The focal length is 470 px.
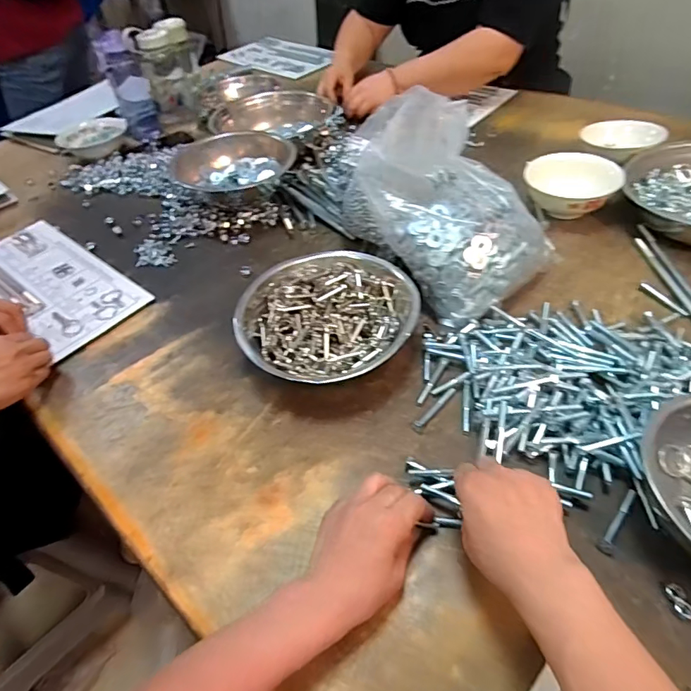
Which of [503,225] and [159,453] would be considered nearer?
[159,453]

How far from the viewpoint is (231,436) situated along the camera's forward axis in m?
0.521

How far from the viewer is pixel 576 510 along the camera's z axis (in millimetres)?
438

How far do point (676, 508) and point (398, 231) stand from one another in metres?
0.414

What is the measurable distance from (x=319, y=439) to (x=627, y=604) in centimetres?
31.1

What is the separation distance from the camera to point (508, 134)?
1.008m

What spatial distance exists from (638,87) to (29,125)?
2.113 m

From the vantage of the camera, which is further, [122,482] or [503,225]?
[503,225]

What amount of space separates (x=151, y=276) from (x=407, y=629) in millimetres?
625

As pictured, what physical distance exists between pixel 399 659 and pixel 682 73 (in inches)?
84.58

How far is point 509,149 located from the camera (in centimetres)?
96.1

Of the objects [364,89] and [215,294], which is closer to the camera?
[215,294]

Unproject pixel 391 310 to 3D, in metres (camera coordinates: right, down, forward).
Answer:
(0.060, -0.046, 0.611)

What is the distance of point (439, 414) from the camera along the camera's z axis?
1.713ft

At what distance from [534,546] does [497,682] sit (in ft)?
0.409

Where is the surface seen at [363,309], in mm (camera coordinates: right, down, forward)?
(23, -47, 606)

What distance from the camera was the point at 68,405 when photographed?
22.48 inches

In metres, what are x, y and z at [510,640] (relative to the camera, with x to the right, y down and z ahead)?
(0.129, 0.232, 0.367)

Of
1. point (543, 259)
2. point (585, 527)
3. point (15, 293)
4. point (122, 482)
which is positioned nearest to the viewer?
point (585, 527)

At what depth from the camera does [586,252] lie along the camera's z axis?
707mm

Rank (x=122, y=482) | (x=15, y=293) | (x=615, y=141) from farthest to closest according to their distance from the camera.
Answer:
(x=615, y=141) → (x=15, y=293) → (x=122, y=482)

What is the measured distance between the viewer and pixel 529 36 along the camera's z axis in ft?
4.024

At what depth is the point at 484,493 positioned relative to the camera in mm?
363
